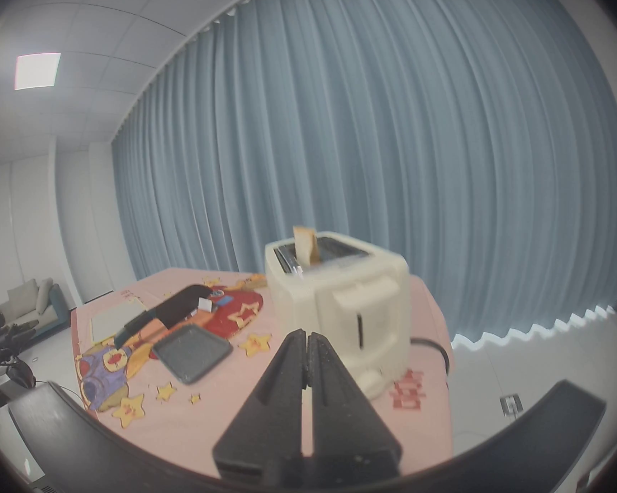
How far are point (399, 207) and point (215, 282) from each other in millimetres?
893

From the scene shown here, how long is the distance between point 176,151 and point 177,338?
1741 mm

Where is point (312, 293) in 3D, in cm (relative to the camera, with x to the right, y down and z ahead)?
(0.3, 3.6, 13.9)

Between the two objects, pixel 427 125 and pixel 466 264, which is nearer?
pixel 427 125

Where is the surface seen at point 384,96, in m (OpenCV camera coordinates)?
(0.391, -0.759, 0.735)

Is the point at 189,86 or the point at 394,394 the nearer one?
the point at 394,394

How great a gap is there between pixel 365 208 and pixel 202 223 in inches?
50.67

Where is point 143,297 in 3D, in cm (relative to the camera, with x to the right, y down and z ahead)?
(-60.5, 19.4, 53.4)

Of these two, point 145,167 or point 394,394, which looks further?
point 145,167

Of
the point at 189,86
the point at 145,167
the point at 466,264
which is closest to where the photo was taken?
the point at 466,264

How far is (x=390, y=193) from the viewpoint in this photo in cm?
85.5

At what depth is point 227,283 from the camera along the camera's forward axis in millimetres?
593

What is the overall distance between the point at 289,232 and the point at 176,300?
31.88 inches

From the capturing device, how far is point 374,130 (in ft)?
2.577

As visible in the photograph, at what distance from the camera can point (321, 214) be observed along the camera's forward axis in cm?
103.1

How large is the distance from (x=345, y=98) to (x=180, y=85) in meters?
1.578

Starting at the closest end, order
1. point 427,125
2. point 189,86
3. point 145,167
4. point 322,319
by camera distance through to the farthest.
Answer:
1. point 322,319
2. point 427,125
3. point 189,86
4. point 145,167

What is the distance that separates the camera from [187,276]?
0.719 metres

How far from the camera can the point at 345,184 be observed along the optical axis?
92.5cm

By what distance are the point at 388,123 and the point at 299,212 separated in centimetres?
68.2

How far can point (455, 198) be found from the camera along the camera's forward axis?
753mm

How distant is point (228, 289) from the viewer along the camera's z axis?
1.776ft

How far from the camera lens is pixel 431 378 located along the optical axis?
17.3cm
